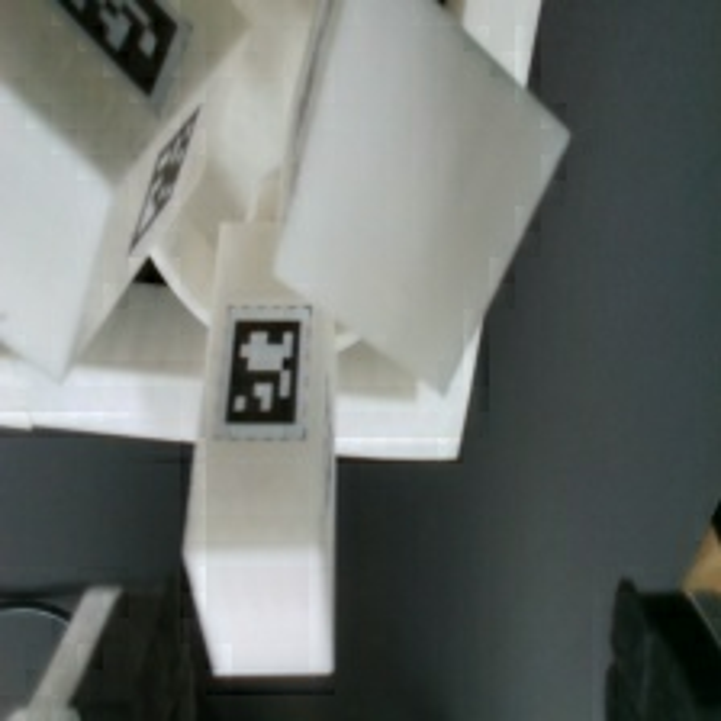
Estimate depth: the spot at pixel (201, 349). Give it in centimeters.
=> 19.5 cm
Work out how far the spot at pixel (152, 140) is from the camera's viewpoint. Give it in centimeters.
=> 9.6 cm
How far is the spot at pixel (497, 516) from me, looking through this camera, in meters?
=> 0.272 m
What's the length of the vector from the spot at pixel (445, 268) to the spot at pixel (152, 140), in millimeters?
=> 57 mm
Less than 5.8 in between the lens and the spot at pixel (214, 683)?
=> no
